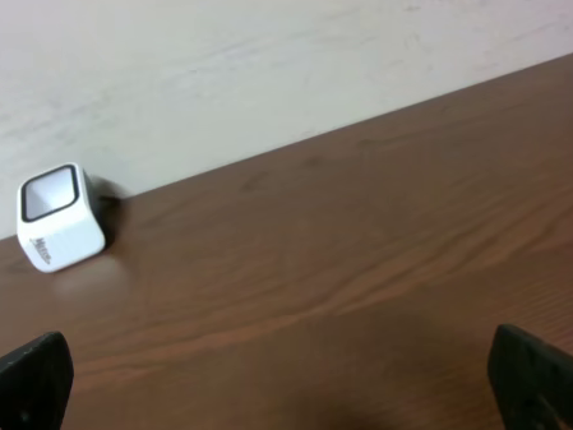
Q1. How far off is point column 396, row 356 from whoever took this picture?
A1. Roughly 0.279 m.

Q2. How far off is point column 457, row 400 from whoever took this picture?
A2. Roughly 0.244 m.

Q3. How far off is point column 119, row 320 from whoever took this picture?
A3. Roughly 0.387 m.

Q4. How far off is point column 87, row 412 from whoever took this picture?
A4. Roughly 0.306 m.

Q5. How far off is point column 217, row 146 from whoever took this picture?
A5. Roughly 0.605 m.

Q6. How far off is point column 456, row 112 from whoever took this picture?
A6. Roughly 0.561 m.

